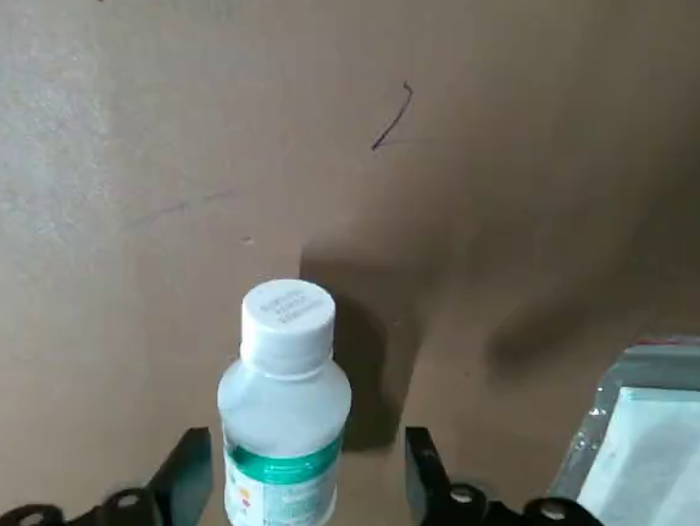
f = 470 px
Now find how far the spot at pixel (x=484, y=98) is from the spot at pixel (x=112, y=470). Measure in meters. about 0.236 m
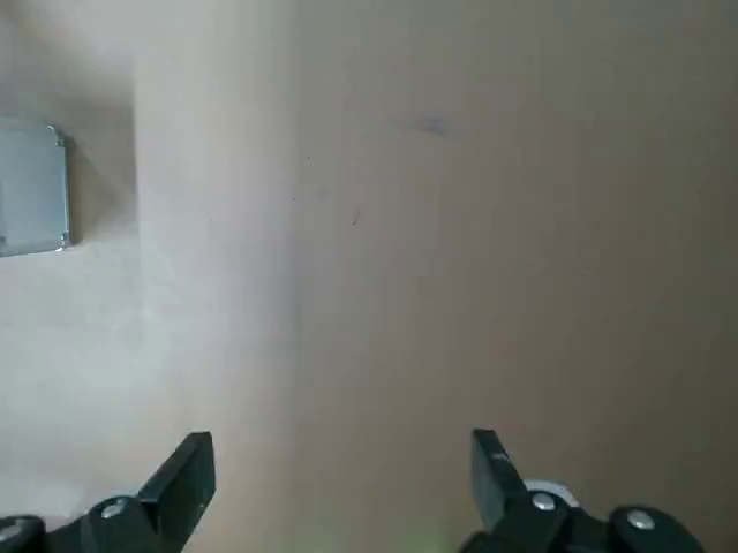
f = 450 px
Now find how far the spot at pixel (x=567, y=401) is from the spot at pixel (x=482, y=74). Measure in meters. about 0.445 m
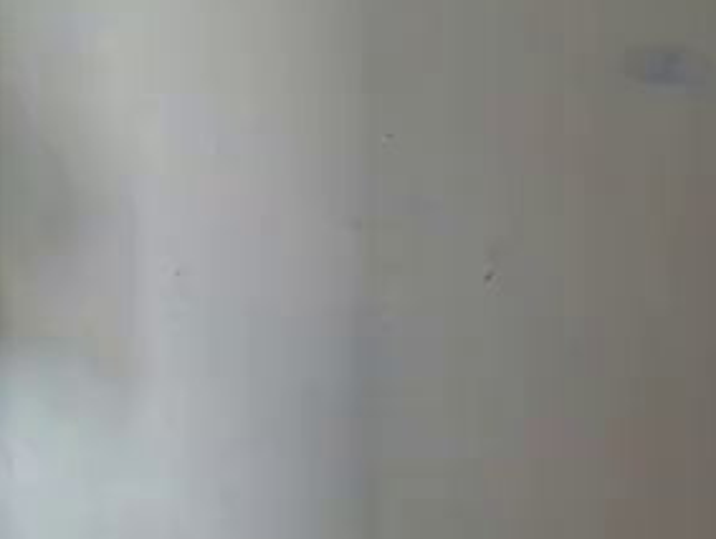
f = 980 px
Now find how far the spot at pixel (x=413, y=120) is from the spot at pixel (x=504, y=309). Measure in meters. about 0.124 m
